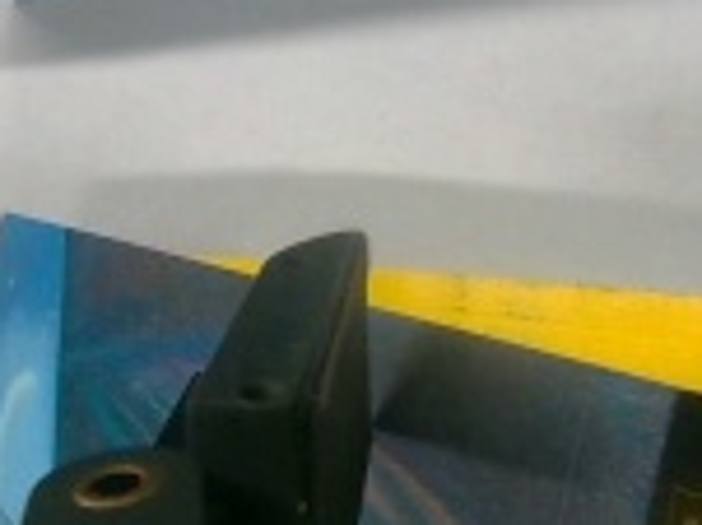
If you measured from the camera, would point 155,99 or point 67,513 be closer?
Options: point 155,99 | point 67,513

point 67,513

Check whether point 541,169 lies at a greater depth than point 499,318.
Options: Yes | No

Yes

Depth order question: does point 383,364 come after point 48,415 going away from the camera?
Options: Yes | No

No

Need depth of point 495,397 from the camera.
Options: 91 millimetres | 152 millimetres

91 millimetres

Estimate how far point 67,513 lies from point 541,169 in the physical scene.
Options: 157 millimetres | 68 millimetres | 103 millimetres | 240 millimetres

103 millimetres

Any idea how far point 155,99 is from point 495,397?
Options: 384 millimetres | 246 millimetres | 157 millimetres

157 millimetres

